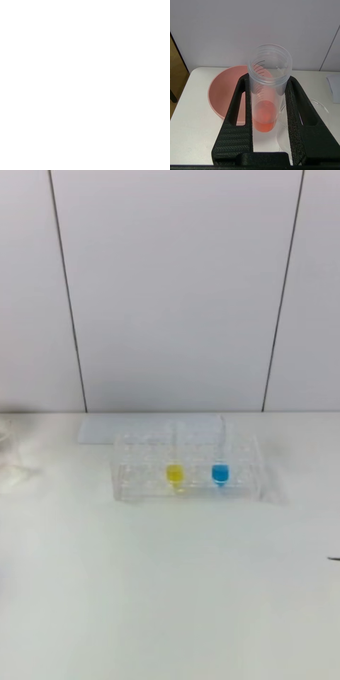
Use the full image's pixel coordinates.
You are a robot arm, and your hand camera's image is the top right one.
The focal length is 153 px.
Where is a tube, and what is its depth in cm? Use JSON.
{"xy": [267, 94], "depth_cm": 11.7}
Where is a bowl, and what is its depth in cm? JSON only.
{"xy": [222, 94], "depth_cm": 36.4}
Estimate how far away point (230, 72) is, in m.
0.365
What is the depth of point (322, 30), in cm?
35.9
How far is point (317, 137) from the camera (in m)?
0.071
